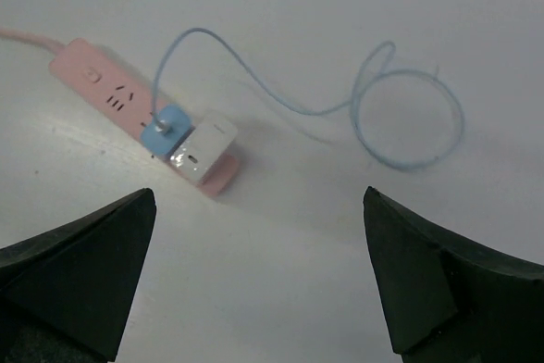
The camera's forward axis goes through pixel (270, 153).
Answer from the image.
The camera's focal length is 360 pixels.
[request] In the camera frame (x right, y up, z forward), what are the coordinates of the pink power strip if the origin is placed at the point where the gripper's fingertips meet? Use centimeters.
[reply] [-17.5, 10.3, 19.4]
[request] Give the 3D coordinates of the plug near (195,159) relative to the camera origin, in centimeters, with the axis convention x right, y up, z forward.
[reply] [-5.9, -0.5, 28.6]
